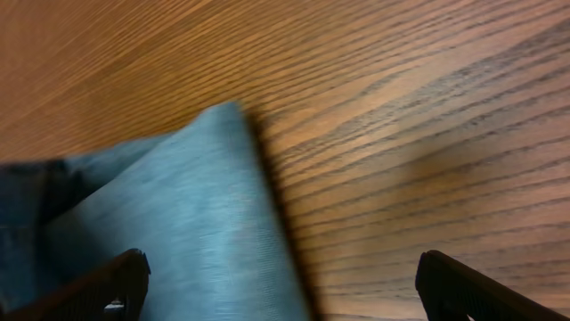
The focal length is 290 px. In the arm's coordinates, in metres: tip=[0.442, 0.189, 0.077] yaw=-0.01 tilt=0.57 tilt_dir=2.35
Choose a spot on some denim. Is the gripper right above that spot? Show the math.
Denim: at (165, 195)
Spot straight below the gripper: (341, 214)
Gap right in the picture ≈ -0.120 m
Gap up in the picture ≈ 0.005 m
Picture right, in the arm's axes = (cos(yaw), sin(yaw)) = (cos(-0.01), sin(-0.01)) = (1.000, -0.010)
Picture up, in the arm's axes = (-sin(yaw), cos(yaw)) = (0.010, 1.000)
Move = gap right × picture right + gap up × picture up = -0.120 × (1.000, -0.010) + 0.005 × (0.010, 1.000) = (-0.120, 0.006) m
New position = tip + move = (0.442, 0.189) + (-0.120, 0.006) = (0.322, 0.195) m
Distance to move = √((-0.120)² + 0.006²) = 0.120 m
Lined up (within 0.02 m)? 0.120 ≥ 0.02, so no
